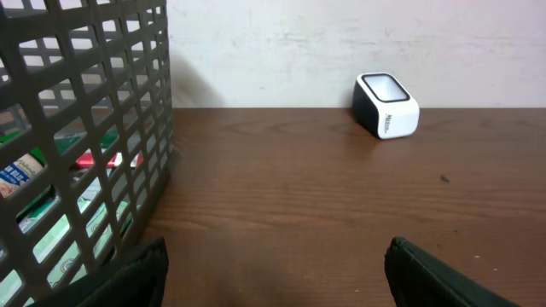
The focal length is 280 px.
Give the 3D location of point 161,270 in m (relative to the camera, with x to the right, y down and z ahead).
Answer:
(-0.040, 0.042, 0.098)

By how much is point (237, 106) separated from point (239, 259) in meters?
0.397

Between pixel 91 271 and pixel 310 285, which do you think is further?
pixel 310 285

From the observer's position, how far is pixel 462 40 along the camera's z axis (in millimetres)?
556

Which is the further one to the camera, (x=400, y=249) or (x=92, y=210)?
(x=92, y=210)

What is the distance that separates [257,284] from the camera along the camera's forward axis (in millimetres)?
262

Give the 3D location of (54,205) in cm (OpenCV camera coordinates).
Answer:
(-12.1, 2.8, 15.0)

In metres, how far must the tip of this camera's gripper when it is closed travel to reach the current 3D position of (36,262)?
0.131

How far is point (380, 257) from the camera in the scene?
0.953ft

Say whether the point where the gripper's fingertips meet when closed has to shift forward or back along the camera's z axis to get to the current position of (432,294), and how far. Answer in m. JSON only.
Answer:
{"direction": "back", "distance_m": 0.028}

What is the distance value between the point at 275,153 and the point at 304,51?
0.777 ft

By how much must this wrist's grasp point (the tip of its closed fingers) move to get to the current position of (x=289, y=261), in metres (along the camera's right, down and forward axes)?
(0.016, 0.077, 0.190)

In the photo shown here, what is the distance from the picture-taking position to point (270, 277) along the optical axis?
0.269 metres

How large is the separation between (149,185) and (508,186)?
48.8 centimetres

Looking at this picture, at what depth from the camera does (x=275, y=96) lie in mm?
609

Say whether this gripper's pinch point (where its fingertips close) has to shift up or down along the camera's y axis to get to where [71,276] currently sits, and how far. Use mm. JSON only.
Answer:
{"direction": "down", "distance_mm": 44}

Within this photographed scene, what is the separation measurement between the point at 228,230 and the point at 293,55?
0.391 m

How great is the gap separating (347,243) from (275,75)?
392 millimetres

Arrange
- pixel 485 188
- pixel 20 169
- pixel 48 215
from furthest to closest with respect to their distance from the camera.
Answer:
pixel 485 188, pixel 20 169, pixel 48 215

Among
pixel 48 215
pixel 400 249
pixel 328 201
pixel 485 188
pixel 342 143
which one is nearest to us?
pixel 400 249

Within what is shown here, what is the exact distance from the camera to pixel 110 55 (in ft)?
0.642

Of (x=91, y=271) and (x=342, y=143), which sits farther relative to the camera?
(x=342, y=143)

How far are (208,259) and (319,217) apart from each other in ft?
0.451

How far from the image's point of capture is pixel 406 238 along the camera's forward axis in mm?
314

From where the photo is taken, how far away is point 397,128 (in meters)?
0.498

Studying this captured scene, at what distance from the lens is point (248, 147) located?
477mm

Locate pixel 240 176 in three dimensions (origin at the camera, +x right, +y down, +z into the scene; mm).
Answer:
(-51, 32, 405)
